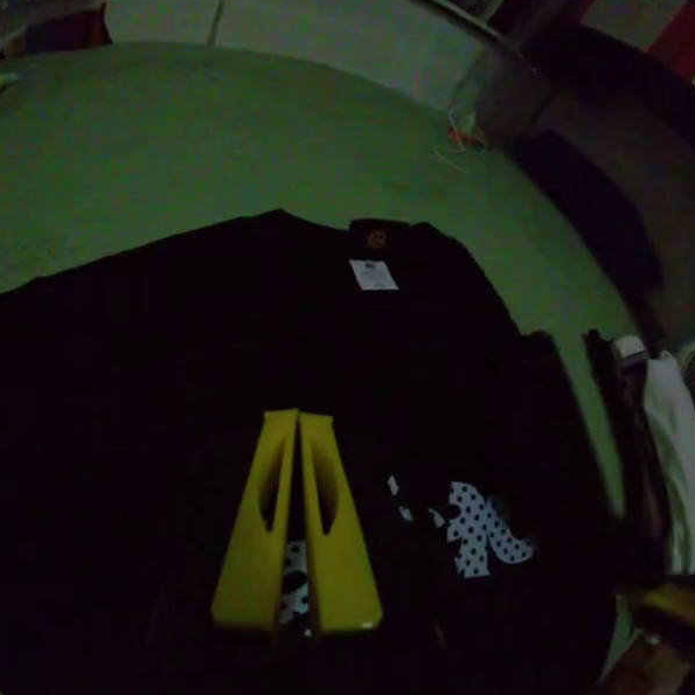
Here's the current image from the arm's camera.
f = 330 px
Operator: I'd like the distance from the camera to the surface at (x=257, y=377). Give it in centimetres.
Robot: 19.1 cm
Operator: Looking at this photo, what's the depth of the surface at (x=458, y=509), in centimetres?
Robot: 20.2 cm
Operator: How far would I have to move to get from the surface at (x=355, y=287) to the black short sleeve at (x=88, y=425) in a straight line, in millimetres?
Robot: 208 mm
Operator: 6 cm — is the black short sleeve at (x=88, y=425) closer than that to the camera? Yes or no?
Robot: no
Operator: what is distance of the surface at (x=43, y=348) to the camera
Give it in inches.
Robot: 5.6 in
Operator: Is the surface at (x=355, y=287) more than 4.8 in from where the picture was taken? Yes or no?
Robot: yes
